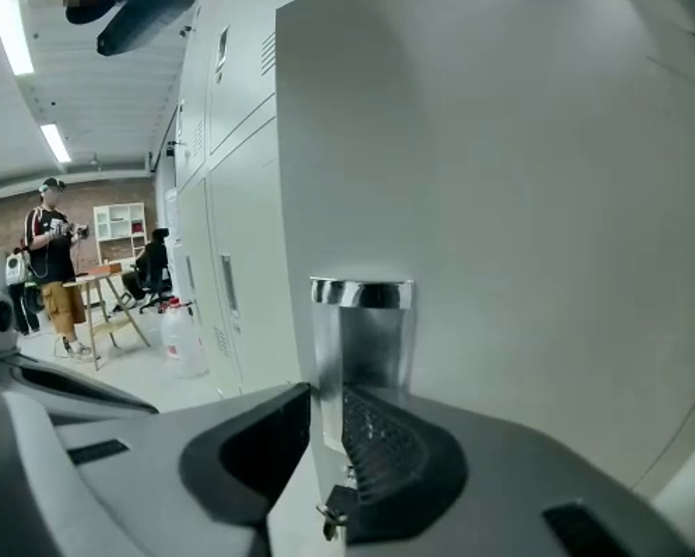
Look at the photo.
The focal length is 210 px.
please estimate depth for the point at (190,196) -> 38.4 cm
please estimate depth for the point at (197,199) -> 35.2 cm
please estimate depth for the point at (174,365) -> 103.5 cm
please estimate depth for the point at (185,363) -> 105.0 cm
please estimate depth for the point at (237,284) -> 29.5 cm
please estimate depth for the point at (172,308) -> 103.1 cm
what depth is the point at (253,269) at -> 25.4 cm
